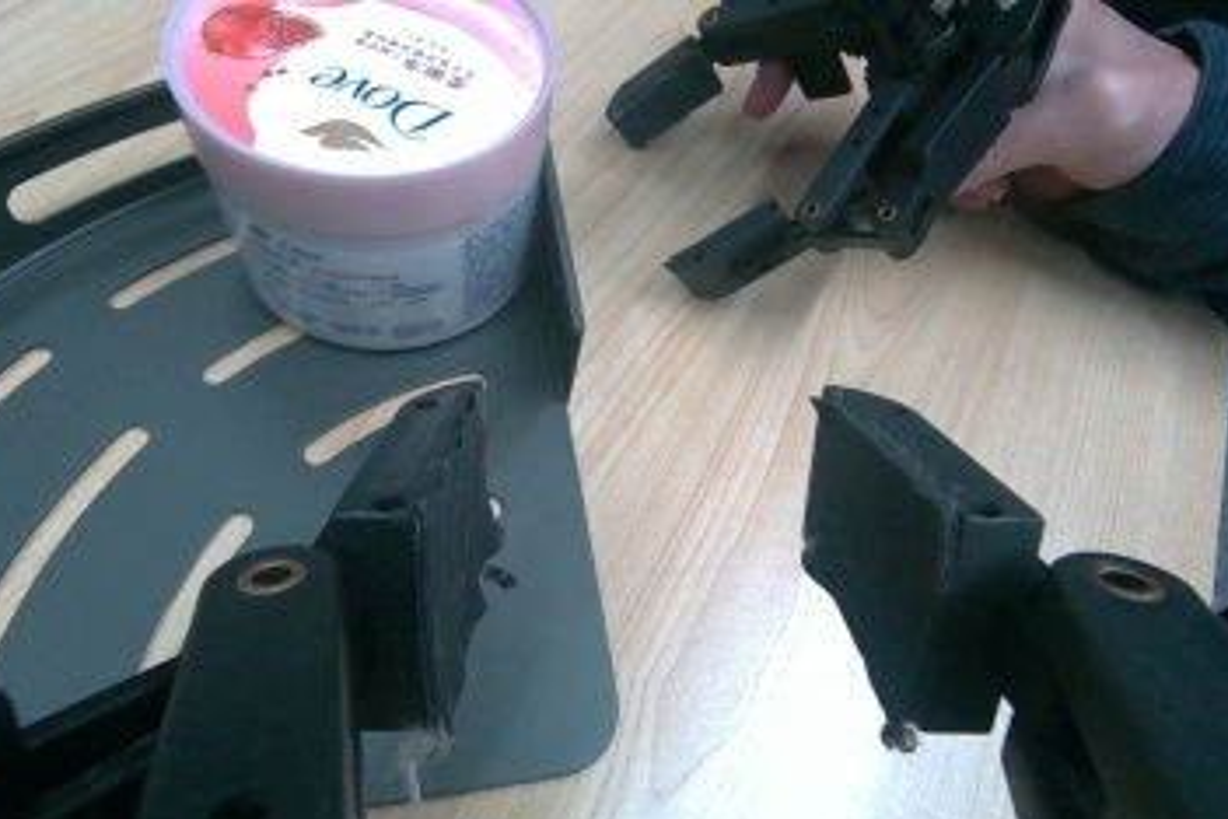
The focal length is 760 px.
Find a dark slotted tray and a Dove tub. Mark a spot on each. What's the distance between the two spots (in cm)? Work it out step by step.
Dark slotted tray: pixel (113, 397), depth ≈ 21.1 cm
Dove tub: pixel (365, 103), depth ≈ 18.1 cm
Gap in the image plane ≈ 10.5 cm
Depth gap = 21.1 − 18.1 = 3.0 cm
Distance = √(gap in the image plane² + depth gap²) = √(10.5² + 3.0²) = 10.9 cm
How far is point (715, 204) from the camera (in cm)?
28.5
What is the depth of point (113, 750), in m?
0.06
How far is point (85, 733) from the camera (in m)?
0.06
